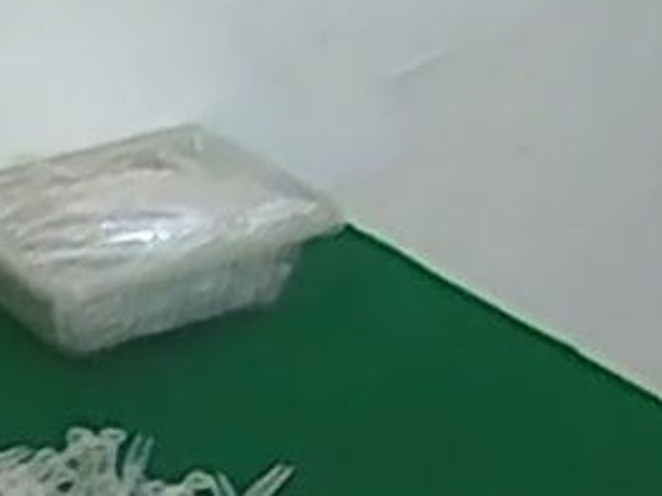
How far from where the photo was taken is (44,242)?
80.0 centimetres

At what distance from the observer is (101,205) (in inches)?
32.57

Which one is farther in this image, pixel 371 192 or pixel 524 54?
pixel 371 192

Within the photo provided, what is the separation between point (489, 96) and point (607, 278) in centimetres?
21.5

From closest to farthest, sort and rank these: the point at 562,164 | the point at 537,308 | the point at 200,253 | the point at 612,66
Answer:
the point at 200,253 < the point at 612,66 < the point at 562,164 < the point at 537,308

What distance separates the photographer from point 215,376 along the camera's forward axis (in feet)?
3.240

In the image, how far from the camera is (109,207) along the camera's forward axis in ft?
2.704

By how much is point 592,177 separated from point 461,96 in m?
0.115

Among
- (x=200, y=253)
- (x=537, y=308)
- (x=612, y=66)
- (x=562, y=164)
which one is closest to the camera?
(x=200, y=253)

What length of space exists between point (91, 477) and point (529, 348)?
0.831 ft

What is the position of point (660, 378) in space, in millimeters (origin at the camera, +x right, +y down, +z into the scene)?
(276, 110, 1472)

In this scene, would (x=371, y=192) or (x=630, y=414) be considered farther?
(x=371, y=192)

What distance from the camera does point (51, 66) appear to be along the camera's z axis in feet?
3.524

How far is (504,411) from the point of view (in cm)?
87.7

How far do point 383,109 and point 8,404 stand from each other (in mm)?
537

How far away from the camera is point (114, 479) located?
71.6 centimetres

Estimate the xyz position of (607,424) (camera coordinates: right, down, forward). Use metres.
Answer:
(0.132, 0.084, 0.832)

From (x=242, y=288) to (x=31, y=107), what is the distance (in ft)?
0.991

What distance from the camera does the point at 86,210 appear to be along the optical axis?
82.7 centimetres

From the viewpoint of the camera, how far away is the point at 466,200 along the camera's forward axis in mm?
1363

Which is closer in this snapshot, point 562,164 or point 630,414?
point 630,414

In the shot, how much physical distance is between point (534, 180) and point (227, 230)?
0.529 metres

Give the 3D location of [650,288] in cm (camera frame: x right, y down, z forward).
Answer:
(25.0, 3.2, 137.2)
